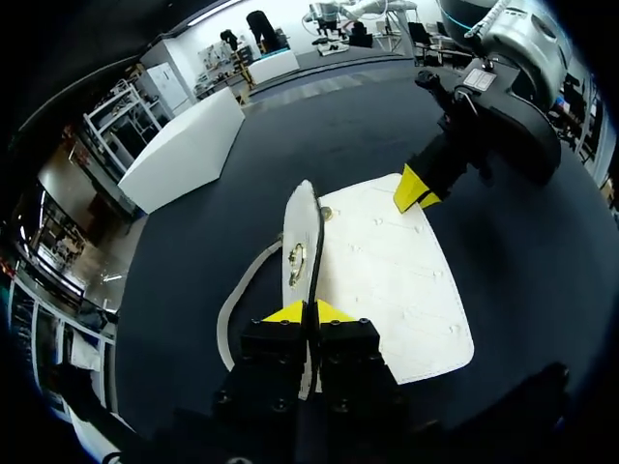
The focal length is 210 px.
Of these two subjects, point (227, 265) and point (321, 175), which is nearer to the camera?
point (227, 265)

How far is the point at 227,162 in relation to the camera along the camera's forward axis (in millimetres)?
476

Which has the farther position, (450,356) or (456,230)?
(456,230)

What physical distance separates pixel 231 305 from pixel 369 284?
183 mm

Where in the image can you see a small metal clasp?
(297, 256)

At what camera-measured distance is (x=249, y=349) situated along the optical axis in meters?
0.075

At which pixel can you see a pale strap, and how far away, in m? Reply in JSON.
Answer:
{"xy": [241, 289], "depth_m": 0.253}

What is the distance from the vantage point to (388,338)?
0.125 meters

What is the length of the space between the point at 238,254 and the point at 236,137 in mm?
447

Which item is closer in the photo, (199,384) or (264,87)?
(199,384)

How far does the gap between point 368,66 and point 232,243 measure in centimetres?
119.3

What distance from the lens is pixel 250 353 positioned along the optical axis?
7.3 centimetres

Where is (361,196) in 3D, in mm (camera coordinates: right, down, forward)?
(55, -36, 210)

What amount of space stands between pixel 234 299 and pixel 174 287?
142 mm

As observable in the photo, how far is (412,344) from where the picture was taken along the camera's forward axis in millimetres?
115

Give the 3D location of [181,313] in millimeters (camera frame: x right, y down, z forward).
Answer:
(-200, 130, 256)

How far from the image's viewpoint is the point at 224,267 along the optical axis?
0.283 m

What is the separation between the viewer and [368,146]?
1.138 feet

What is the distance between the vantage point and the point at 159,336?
0.239 metres
